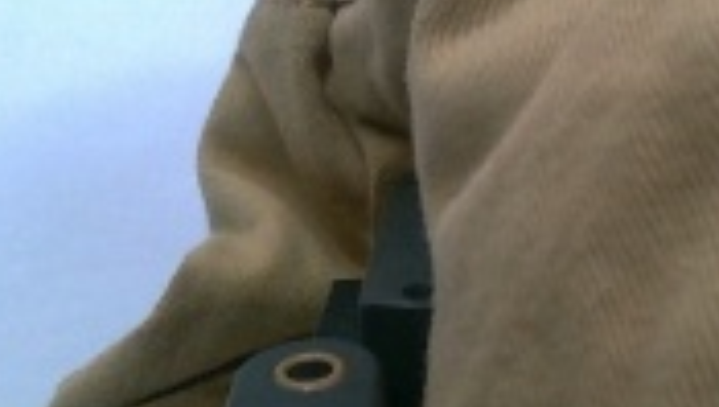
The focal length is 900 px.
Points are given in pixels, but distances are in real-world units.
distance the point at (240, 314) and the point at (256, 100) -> 3.0 cm.
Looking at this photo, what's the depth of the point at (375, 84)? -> 10.9 cm.
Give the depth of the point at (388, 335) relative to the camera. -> 9.2 cm.
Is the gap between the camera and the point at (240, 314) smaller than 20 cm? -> Yes.
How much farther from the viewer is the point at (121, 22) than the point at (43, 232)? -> 4.2 cm.
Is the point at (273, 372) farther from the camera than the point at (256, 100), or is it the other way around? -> The point at (256, 100).
